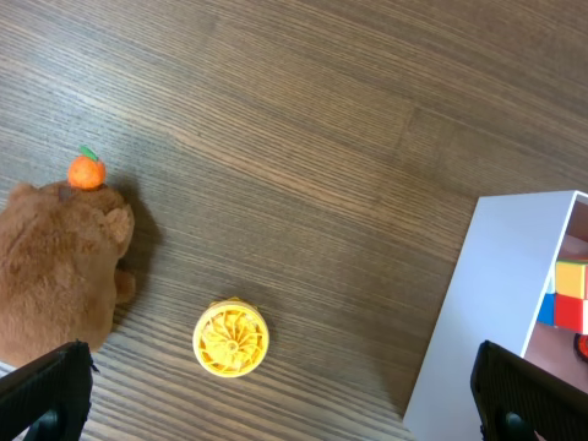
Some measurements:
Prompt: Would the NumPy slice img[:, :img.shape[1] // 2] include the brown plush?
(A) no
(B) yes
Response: (B) yes

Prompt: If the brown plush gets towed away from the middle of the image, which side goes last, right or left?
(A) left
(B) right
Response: (B) right

